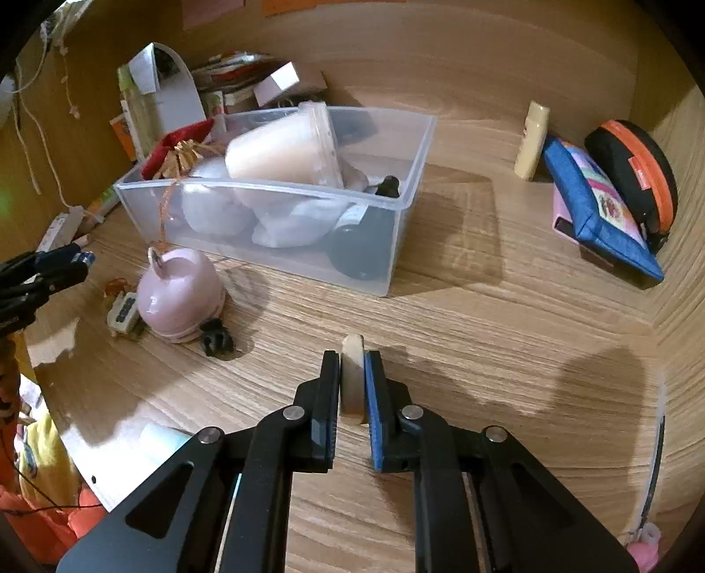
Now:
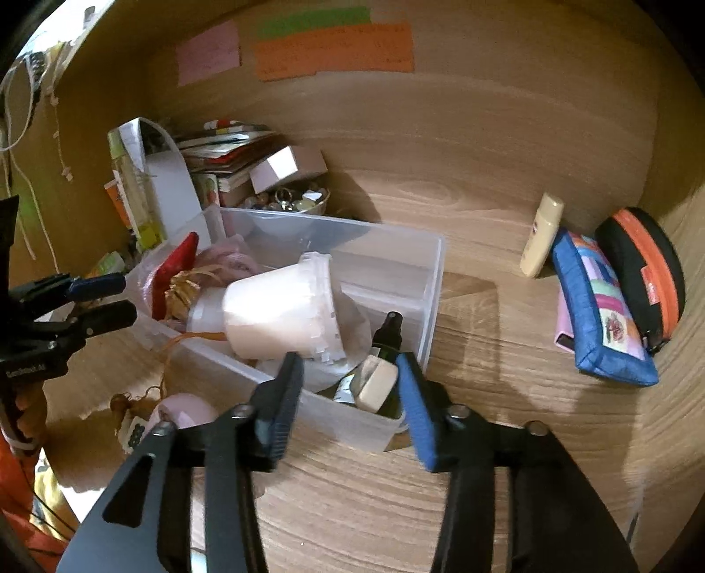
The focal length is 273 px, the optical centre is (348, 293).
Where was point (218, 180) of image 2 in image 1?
[224, 95]
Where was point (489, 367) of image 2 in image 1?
[489, 235]
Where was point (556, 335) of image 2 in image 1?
[554, 221]
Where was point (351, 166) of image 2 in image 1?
[349, 83]
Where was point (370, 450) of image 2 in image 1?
[371, 296]
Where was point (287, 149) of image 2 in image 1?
[289, 63]
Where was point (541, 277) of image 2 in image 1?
[535, 181]
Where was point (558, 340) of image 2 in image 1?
[556, 226]
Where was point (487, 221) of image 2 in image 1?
[479, 130]
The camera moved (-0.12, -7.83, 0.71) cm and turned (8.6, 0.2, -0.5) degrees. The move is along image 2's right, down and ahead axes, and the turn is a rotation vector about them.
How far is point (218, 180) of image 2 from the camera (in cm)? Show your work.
Same point in image 1: (224, 95)
Lens distortion: too large to triangulate
Depth ≈ 28.6 cm
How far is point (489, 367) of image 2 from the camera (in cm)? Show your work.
Same point in image 1: (489, 235)
Lens distortion: too large to triangulate
Depth ≈ 20.2 cm
